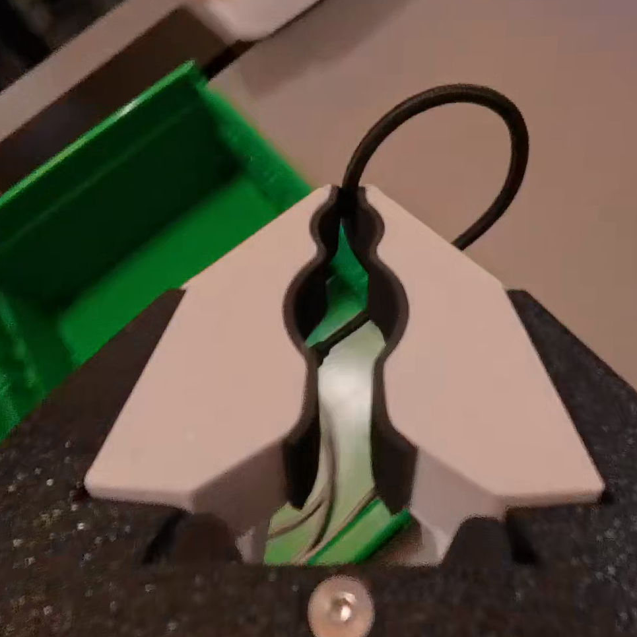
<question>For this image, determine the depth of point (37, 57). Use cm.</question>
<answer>74.1</answer>
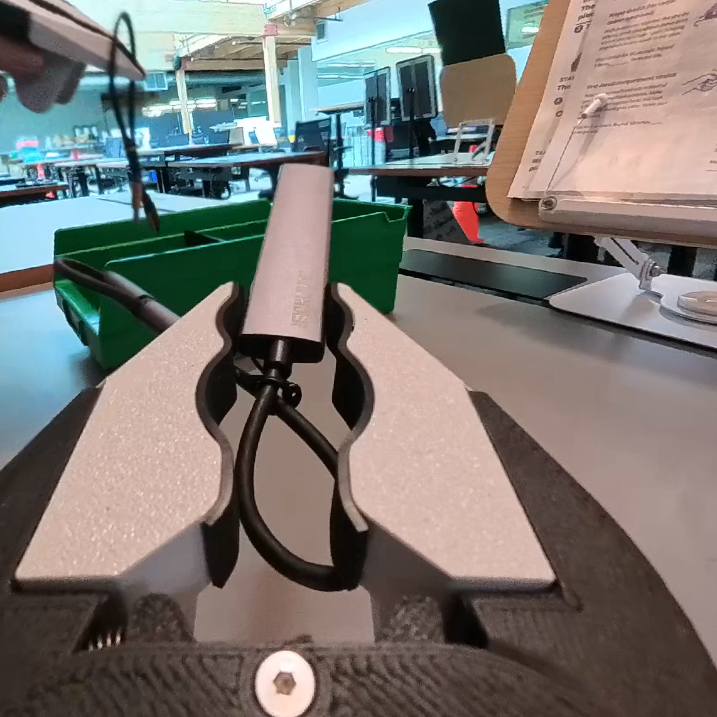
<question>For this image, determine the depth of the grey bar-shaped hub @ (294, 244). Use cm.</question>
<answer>15.2</answer>
